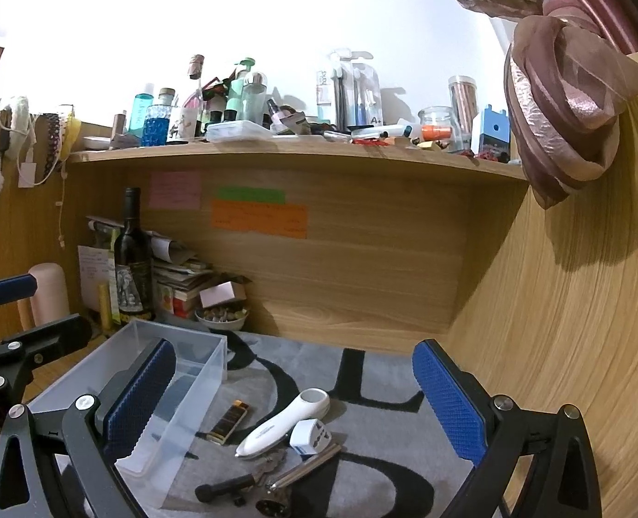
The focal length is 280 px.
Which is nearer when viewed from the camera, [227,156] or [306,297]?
[227,156]

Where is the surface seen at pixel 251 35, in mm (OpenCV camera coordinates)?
(-142, -527, 501)

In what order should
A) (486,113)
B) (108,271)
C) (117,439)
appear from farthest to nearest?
(108,271), (486,113), (117,439)

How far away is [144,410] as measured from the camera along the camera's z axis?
0.069m

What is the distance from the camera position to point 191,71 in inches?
13.93

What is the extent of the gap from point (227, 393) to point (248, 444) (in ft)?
0.377

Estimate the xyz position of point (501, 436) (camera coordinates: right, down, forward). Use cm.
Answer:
(5.0, 4.6, 5.3)

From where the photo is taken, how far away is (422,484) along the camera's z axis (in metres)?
0.229

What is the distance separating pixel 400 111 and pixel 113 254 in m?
0.629

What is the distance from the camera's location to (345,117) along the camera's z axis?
1.522 ft

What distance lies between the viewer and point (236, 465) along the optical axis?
0.791 ft

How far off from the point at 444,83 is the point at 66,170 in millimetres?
791

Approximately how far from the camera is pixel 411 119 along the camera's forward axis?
0.498m

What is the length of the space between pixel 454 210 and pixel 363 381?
35.3 cm

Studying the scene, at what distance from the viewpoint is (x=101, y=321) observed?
465 mm

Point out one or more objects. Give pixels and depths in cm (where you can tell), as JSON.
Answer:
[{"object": "black rod", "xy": [224, 488], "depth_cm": 19.0}, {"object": "grey mat", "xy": [374, 502], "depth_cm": 20.8}, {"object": "small bowl", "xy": [222, 320], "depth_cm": 50.6}, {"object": "flat dark lighter", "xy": [229, 421], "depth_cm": 29.8}, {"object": "small white cube", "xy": [312, 437], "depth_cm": 27.0}, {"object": "mauve curtain", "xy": [568, 110]}]

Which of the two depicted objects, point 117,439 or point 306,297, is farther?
point 306,297

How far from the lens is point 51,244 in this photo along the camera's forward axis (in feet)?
1.227
